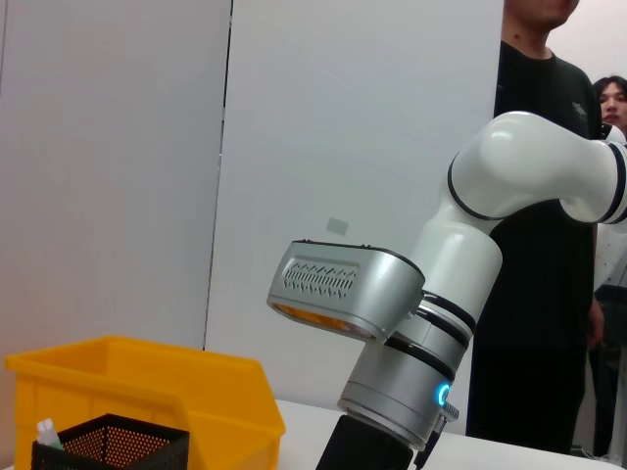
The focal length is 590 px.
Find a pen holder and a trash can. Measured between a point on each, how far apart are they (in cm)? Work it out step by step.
Pen holder: pixel (109, 446), depth ≈ 43.3 cm
Trash can: pixel (137, 391), depth ≈ 47.5 cm
Offset in the image plane ≈ 3.0 cm
Depth offset = 47.5 − 43.3 = 4.2 cm
Distance = √(offset in the image plane² + depth offset²) = √(3.0² + 4.2²) = 5.2 cm
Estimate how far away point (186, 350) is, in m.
0.610
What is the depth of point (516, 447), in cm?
74.9
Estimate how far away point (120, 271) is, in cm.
72.6
